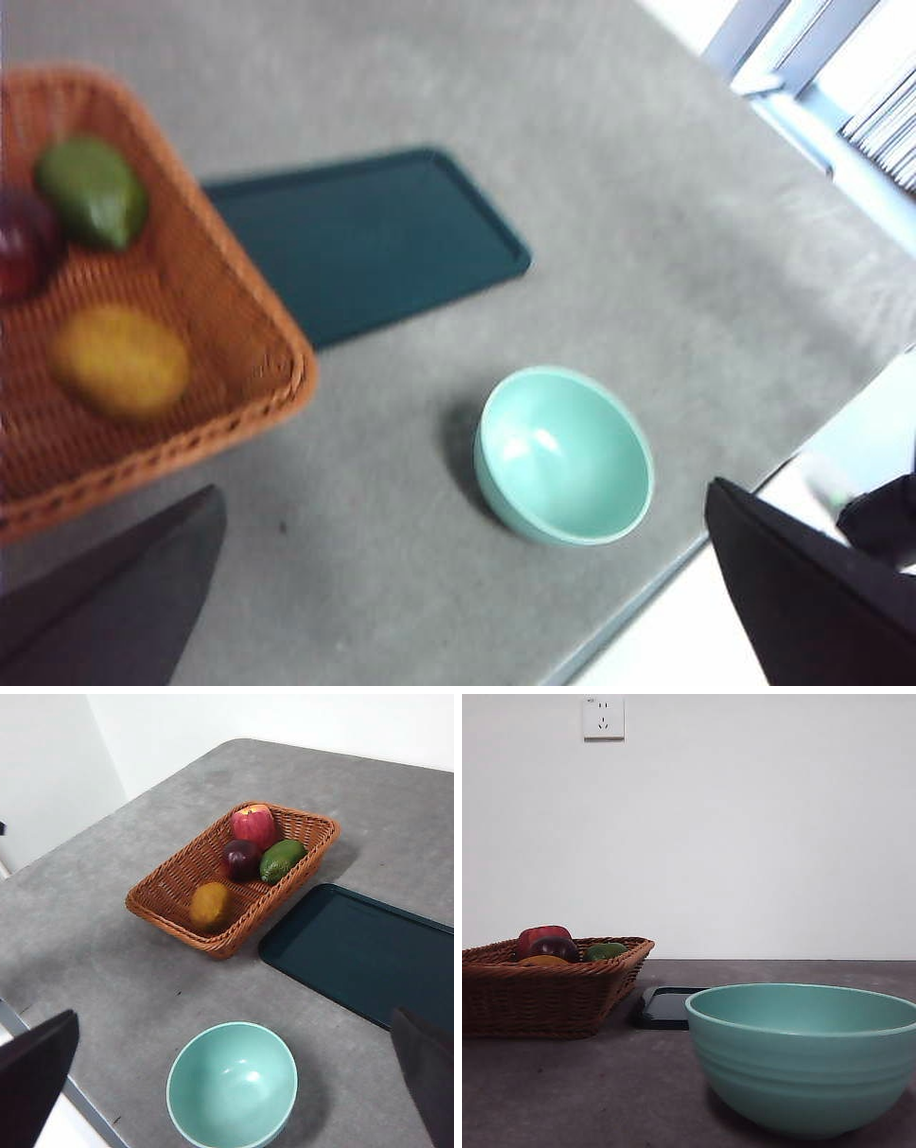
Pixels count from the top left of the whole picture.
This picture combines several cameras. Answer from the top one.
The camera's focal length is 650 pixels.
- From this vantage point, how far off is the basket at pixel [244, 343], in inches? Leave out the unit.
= 15.1
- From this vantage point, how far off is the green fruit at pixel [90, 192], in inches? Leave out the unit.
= 15.0
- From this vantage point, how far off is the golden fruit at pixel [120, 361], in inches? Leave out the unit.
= 13.1
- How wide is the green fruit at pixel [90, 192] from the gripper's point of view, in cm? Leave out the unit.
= 5.0
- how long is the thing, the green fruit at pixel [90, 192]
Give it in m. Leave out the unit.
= 0.070
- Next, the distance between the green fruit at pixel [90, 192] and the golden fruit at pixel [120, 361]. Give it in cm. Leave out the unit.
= 11.7
